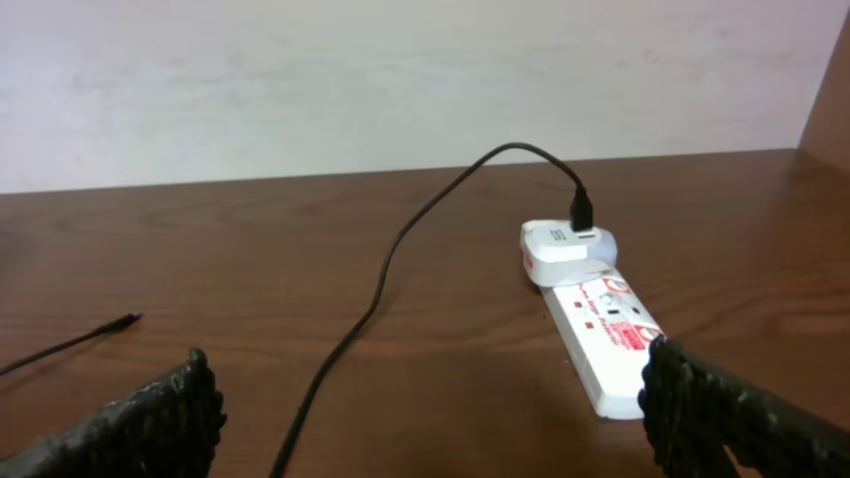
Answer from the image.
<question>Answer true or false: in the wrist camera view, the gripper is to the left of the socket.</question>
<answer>true</answer>
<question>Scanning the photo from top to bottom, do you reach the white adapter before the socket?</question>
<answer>yes</answer>
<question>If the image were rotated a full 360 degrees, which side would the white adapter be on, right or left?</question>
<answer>right</answer>
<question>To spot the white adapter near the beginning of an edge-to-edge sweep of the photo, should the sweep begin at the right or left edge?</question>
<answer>right</answer>
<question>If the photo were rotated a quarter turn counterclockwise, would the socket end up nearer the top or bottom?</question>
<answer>top</answer>
